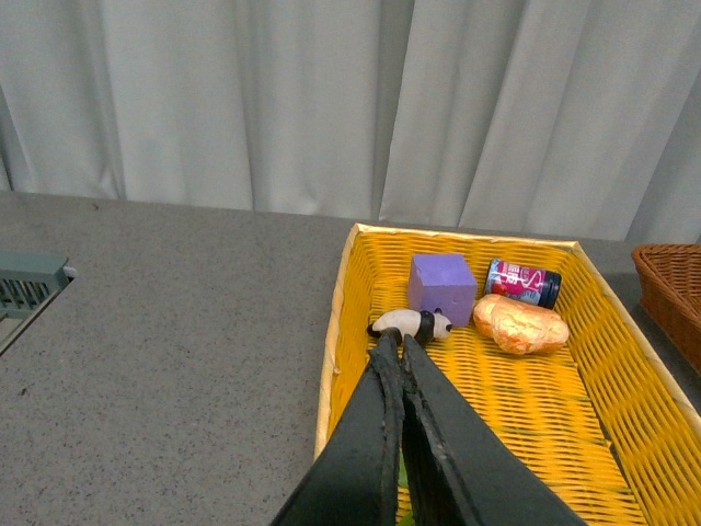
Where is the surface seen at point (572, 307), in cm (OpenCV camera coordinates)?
(25.2, 4.2, 49.3)

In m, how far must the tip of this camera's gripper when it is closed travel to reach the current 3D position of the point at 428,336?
0.341

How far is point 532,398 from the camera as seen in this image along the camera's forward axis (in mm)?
413

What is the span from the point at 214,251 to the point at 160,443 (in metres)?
0.287

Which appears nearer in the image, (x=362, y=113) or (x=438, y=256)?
(x=438, y=256)

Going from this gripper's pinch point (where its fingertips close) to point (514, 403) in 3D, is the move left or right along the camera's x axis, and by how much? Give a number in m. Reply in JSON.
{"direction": "right", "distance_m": 0.144}

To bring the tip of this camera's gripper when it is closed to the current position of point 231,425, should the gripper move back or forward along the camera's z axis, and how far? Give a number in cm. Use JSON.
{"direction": "forward", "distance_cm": 27.6}

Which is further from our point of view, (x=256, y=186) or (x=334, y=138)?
(x=256, y=186)

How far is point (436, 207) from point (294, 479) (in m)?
0.456

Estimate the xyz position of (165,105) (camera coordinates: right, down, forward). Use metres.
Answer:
(-0.254, -0.226, 0.599)

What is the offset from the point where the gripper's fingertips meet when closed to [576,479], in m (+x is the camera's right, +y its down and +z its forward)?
(0.172, 0.150, 0.247)

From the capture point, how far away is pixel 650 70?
1.778 ft

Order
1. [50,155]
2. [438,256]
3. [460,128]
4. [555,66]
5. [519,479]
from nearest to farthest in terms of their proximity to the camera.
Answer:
[519,479]
[438,256]
[555,66]
[460,128]
[50,155]

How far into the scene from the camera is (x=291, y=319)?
491 mm

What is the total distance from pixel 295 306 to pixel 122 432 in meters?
0.215

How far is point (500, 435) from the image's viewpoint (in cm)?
37.9

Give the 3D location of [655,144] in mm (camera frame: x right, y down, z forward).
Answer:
(424, -175, 600)

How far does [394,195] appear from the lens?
25.58 inches

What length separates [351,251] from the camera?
0.499m

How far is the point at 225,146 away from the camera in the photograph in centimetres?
62.6

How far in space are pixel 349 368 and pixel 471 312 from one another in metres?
0.177

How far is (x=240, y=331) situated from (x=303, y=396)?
0.112 meters

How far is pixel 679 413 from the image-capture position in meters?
0.337

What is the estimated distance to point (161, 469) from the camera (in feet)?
1.123

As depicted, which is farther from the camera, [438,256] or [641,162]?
[641,162]

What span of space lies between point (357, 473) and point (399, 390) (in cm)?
2.2

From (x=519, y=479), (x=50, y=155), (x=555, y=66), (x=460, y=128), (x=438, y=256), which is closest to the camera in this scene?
(x=519, y=479)
